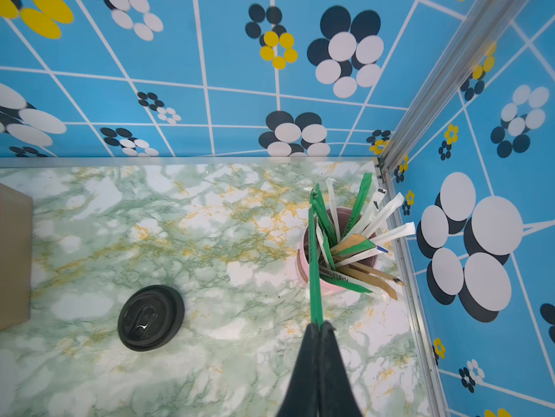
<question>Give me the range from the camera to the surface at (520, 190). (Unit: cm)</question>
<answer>about 25.7 cm</answer>
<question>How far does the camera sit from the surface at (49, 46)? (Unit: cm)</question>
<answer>about 36.3 cm</answer>
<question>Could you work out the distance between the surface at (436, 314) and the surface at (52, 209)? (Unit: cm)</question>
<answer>about 75.4 cm</answer>
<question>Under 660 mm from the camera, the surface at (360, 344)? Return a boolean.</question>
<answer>true</answer>
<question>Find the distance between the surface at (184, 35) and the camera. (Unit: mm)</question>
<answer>about 340 mm</answer>
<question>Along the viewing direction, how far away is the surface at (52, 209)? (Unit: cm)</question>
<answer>about 50.4 cm</answer>
